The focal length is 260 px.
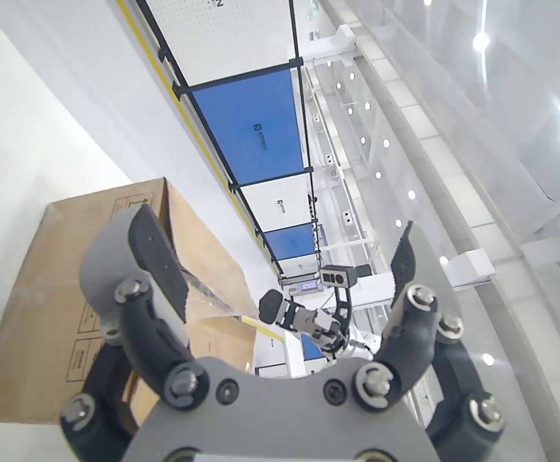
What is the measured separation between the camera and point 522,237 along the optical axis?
15.059ft

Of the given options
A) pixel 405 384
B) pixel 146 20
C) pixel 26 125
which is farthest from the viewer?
pixel 146 20

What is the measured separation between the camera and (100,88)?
125.6cm

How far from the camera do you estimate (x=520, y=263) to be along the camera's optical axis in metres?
4.75

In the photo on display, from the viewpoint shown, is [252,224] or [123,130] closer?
[123,130]

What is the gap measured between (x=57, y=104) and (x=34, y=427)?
1.323ft

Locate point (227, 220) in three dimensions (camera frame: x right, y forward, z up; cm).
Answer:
(-62.0, 306.8, 12.4)

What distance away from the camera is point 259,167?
3.12 meters

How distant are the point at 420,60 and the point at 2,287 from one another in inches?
296.09

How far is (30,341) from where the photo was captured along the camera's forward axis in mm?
229

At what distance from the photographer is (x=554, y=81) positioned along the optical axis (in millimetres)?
3104

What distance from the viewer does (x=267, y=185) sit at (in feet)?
11.25

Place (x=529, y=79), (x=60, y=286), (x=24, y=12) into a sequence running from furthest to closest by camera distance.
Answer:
(x=529, y=79), (x=24, y=12), (x=60, y=286)

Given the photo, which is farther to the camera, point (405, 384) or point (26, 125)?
point (26, 125)

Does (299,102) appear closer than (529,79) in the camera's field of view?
Yes

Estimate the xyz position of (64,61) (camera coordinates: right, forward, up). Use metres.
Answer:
(-0.980, 1.047, 0.762)

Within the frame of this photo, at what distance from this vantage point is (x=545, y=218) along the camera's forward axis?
4.02m

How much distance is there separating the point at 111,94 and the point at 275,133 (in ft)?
5.46

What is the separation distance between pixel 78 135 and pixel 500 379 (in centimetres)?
724.4

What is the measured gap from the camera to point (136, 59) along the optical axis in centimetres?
161.9

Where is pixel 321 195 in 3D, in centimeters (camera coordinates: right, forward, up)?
(118.7, 732.3, 102.0)

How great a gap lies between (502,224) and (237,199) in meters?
5.22

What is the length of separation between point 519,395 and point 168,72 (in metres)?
7.68
